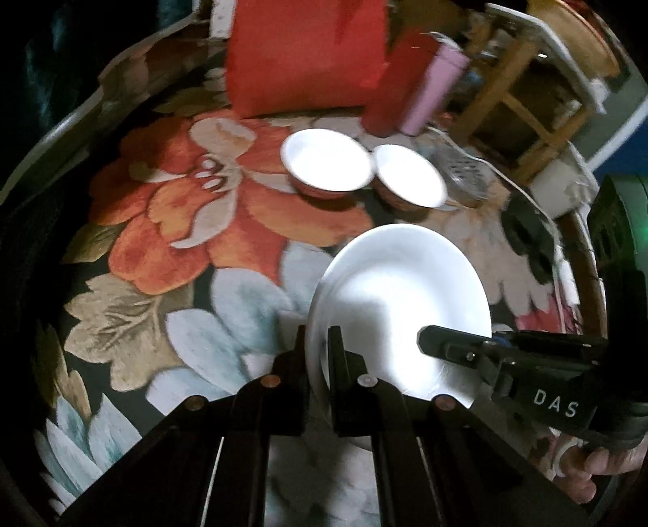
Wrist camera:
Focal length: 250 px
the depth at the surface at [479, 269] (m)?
0.348 m
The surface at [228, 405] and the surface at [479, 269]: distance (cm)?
40.1 cm
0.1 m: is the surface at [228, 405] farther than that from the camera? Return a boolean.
False
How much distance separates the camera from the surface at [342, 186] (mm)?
301 mm
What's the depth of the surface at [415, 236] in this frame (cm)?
12.1 cm
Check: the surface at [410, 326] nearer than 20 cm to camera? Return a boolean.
True
